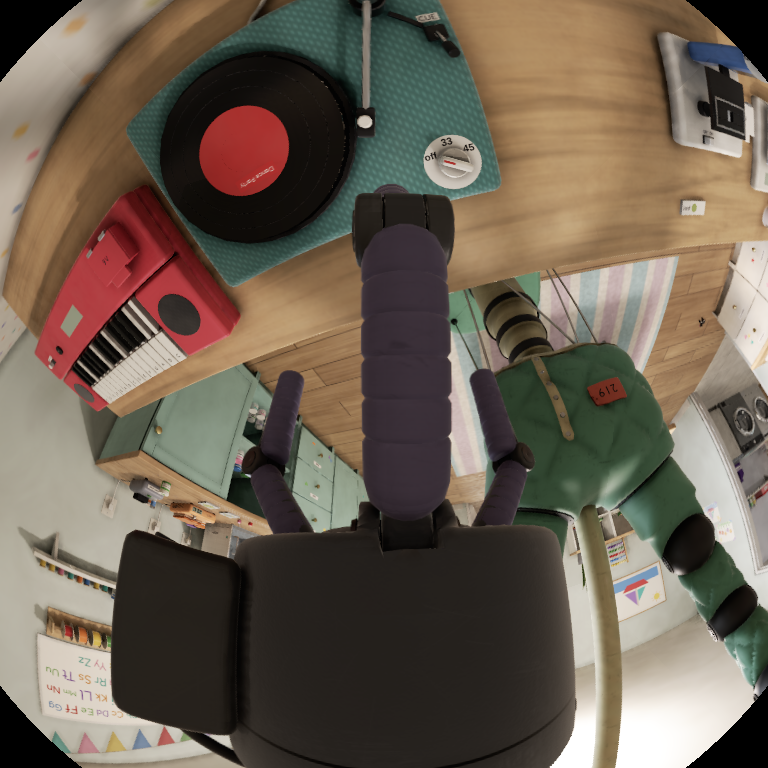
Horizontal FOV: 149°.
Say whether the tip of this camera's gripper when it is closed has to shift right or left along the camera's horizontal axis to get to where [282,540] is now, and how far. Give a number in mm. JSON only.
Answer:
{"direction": "left", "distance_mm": 18}

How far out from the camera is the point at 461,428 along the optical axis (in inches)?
81.67

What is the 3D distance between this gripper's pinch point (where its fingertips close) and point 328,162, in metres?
0.173

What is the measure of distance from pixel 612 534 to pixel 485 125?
12.169 feet

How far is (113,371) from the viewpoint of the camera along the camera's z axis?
1.322ft

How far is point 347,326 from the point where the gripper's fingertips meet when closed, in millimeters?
1278

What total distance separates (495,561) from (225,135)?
29.9 centimetres

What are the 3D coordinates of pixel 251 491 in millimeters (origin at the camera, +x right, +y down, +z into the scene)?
(-833, 676, 1640)

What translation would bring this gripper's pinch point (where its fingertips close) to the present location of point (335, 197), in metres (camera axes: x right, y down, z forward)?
(-0.045, -0.142, 0.093)

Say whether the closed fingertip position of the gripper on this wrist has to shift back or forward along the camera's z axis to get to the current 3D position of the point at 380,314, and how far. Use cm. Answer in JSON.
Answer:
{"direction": "back", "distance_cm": 8.9}

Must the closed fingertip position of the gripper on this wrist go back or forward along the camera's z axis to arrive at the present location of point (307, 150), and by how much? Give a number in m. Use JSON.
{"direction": "forward", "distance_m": 0.049}

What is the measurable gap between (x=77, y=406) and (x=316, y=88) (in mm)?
1606

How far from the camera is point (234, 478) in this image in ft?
5.770

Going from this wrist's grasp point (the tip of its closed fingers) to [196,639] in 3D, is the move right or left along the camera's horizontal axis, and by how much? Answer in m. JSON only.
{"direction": "left", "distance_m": 0.031}

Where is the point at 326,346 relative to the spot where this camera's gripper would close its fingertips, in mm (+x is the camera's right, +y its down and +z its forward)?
(-293, -167, 1334)

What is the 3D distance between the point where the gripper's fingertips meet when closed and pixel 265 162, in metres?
0.196

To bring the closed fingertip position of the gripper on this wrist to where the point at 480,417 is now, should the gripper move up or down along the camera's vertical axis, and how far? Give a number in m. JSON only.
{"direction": "down", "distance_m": 0.039}

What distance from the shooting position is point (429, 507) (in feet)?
0.131

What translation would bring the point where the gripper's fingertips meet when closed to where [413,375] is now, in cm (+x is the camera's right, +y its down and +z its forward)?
(0.2, 2.2, -9.1)

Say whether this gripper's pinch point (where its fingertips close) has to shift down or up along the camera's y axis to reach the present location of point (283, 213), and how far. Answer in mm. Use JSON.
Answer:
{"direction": "up", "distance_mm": 127}
